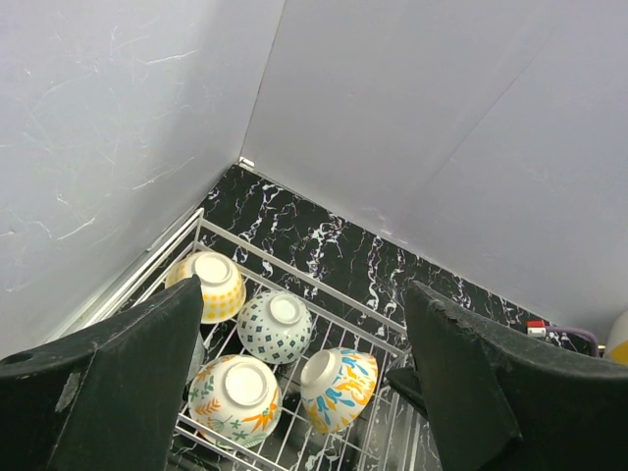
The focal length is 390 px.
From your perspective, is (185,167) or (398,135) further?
(398,135)

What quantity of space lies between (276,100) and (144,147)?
1.202 ft

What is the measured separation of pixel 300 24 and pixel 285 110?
16.7cm

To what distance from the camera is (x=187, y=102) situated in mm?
553

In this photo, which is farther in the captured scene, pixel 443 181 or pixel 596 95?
pixel 443 181

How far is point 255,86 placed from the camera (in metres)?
0.767

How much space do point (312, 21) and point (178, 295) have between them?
27.52 inches

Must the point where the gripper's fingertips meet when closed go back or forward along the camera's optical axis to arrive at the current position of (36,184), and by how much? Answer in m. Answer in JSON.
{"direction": "forward", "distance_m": 0.216}

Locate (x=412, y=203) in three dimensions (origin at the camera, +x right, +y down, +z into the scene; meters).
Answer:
(0.233, -0.077, 0.848)

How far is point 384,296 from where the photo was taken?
0.778 meters

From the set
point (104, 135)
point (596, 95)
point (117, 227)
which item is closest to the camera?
point (104, 135)

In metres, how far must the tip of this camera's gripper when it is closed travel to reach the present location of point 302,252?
0.627

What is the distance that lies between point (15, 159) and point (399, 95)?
613 millimetres

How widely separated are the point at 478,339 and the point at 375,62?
707 mm

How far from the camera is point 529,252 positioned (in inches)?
32.80

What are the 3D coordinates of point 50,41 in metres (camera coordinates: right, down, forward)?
(-0.204, -0.156, 0.302)

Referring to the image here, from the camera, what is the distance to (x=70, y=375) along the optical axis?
0.222ft

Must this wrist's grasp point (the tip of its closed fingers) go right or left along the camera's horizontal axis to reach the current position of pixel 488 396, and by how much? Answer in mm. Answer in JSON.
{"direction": "right", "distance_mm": 39}

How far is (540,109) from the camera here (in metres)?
0.665

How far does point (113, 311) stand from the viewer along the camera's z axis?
508 millimetres

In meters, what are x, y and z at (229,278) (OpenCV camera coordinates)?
(-0.113, 0.058, 0.558)

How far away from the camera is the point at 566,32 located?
593mm

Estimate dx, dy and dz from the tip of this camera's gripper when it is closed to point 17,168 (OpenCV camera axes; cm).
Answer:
(-25.3, -8.1, 18.5)

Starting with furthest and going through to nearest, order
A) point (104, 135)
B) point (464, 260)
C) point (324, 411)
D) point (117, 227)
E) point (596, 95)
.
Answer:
point (464, 260)
point (596, 95)
point (117, 227)
point (324, 411)
point (104, 135)

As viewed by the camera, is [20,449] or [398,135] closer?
[20,449]

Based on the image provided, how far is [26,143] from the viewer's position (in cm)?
33.0

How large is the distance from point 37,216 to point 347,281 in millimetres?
534
